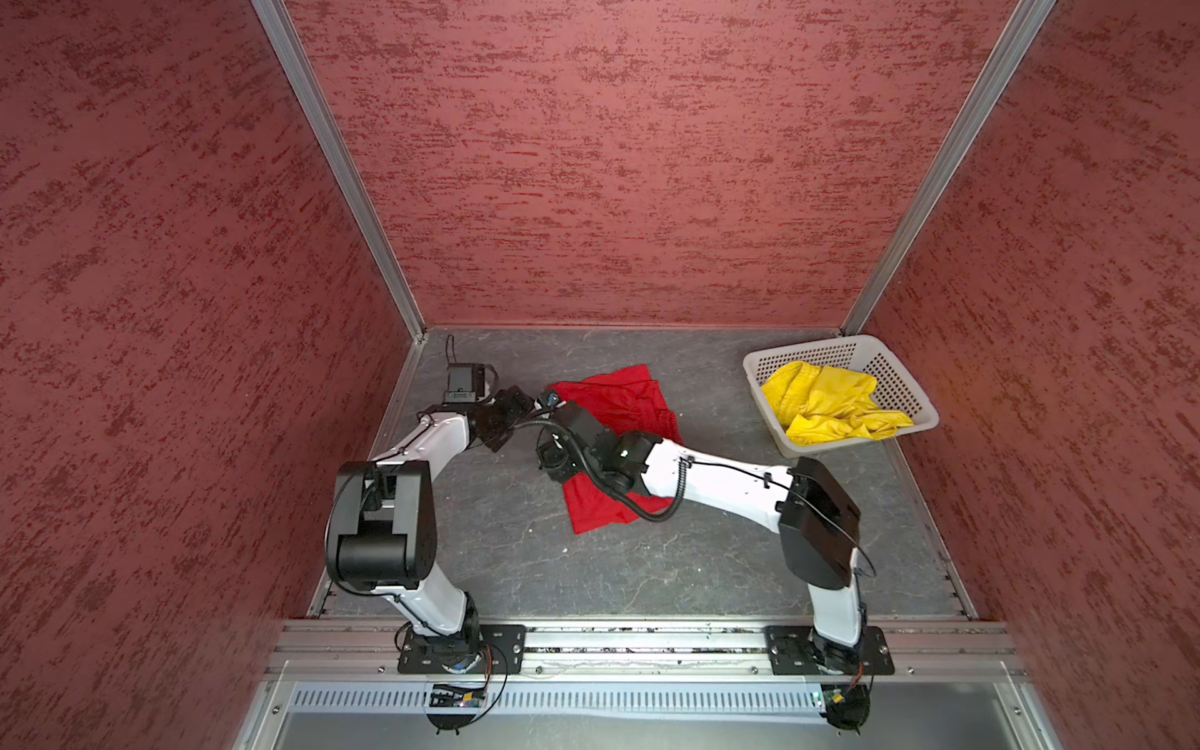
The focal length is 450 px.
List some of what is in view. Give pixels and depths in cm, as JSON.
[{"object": "white plastic laundry basket", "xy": [865, 356], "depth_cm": 109.4}, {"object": "aluminium front rail", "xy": [964, 652], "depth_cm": 76.9}, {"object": "white slotted cable duct", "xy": [312, 698], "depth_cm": 71.2}]
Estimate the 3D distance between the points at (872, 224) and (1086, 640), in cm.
82.7
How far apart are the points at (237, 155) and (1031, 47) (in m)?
1.270
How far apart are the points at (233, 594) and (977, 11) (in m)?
1.471
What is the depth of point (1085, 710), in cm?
65.0
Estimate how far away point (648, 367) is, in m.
1.151
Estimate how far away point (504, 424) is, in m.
0.859
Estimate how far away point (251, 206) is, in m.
0.699
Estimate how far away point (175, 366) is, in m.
0.580
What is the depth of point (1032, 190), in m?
0.741
